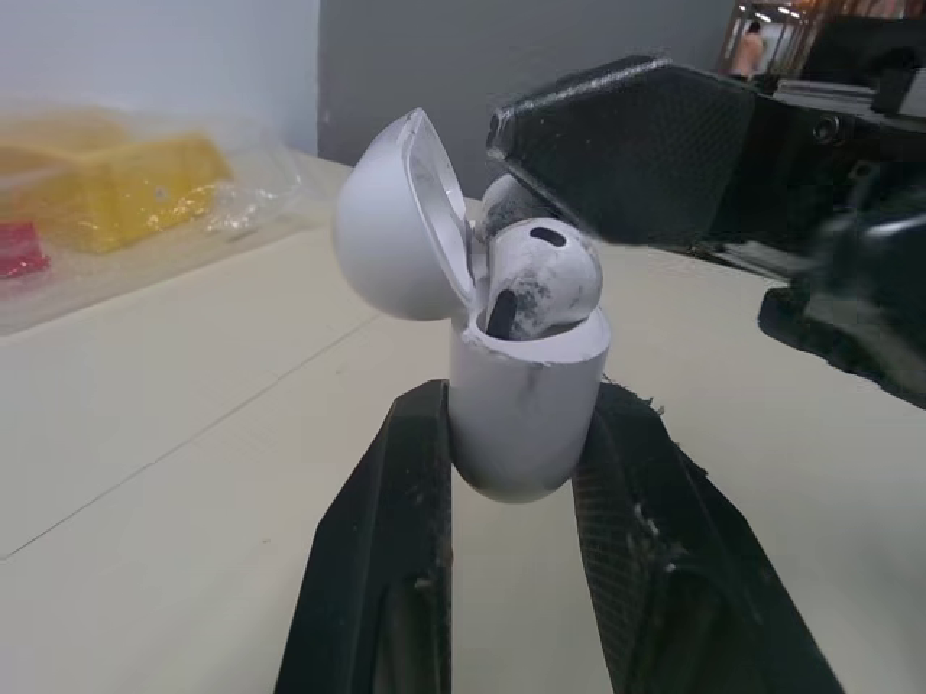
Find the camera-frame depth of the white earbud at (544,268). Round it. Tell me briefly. The white earbud at (544,268) is at a depth of 0.07m.
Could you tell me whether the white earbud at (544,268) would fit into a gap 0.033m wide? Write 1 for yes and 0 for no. 1
